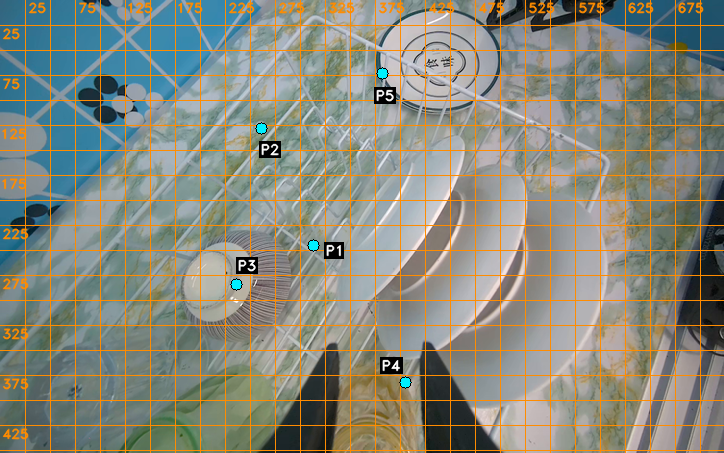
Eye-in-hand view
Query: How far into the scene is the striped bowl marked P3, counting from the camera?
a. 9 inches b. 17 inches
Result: a
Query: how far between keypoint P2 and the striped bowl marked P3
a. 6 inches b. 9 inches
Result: b
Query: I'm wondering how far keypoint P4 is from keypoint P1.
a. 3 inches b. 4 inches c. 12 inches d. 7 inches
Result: d
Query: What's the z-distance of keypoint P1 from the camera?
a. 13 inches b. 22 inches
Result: a
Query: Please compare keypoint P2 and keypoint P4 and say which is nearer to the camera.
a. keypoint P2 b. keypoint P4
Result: b
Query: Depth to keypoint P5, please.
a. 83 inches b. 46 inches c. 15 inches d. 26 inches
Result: c
